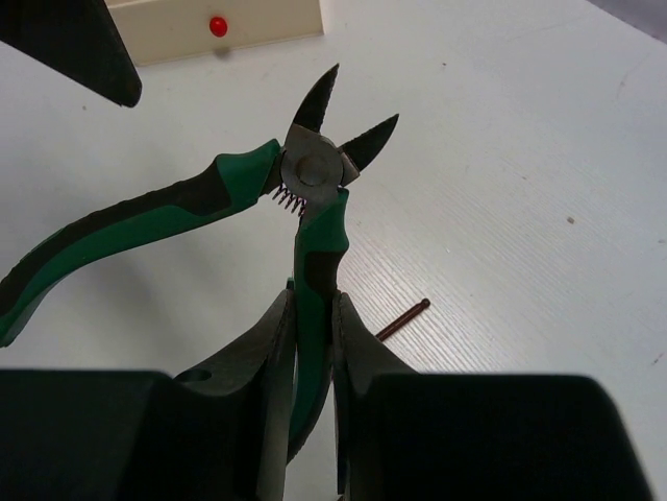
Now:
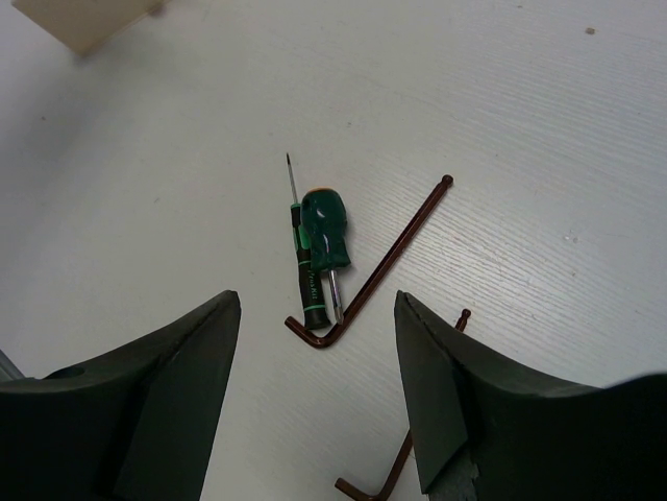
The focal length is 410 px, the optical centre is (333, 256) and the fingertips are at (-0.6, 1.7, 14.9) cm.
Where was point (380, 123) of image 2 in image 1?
[386, 232]
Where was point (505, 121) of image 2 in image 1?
[486, 269]
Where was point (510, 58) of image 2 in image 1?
[504, 218]
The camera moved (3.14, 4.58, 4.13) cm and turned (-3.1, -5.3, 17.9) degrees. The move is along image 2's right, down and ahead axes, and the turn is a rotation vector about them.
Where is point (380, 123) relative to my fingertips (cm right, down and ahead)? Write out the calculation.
Same point in image 1: (386, 232)
Lens distortion: small
Corrected for the turn = (386, 232) rotated by (3.1, 5.3, -17.9) degrees = (411, 188)
Shift in y = 188 - 123 = 65 px
Pixels from centre = 188 - 256 = -68 px
Depth = (focal length · move down - pixels from centre · move ahead) / shift = (410 · 4.58 - (-68) · 4.13) / 65 = (1877.8 - (-280.84)) / 65 = 2158.64 / 65 = 33.2 cm
Right of the camera = (x - centre x) · depth / focal length = (380 - 333) · 33.2 / 410 = 3.8 cm
Down from the camera = (y - centre y) · depth / focal length = (123 - 256) · 33.2 / 410 = -10.8 cm
Offset = (right, down, depth) - fingertips = (3.8, -10.8, 33.2) - (-0.6, 1.7, 14.9) = (4.4, -12.5, 18.3) cm
Would the fingertips close on that exact spot? no
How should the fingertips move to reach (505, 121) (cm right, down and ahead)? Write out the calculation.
Same point in image 1: (486, 269)
Lens distortion: small
Corrected for the turn = (486, 269) rotated by (3.1, 5.3, -17.9) degrees = (524, 191)
Shift in y = 191 - 121 = 70 px
Pixels from centre = 191 - 256 = -65 px
Depth = (focal length · move down - pixels from centre · move ahead) / shift = (410 · 4.58 - (-65) · 4.13) / 70 = (1877.8 - (-268.45)) / 70 = 2146.25 / 70 = 30.7 cm
Right of the camera ≈ 13.0 cm
Down from the camera ≈ -10.2 cm
Offset = (right, down, depth) - fingertips = (13.0, -10.2, 30.7) - (-0.6, 1.7, 14.9) = (13.6, -11.9, 15.8) cm
Would the fingertips close on that exact spot? no
